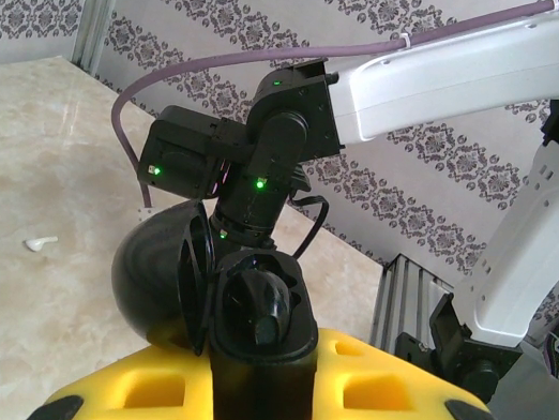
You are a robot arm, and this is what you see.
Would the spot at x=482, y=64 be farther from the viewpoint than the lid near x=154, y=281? yes
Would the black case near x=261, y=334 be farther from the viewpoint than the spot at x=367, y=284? no
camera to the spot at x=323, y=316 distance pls 56.5 centimeters
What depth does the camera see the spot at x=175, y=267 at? 7.1 centimeters
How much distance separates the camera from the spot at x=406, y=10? 63.6 centimeters
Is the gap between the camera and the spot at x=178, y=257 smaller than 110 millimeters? yes
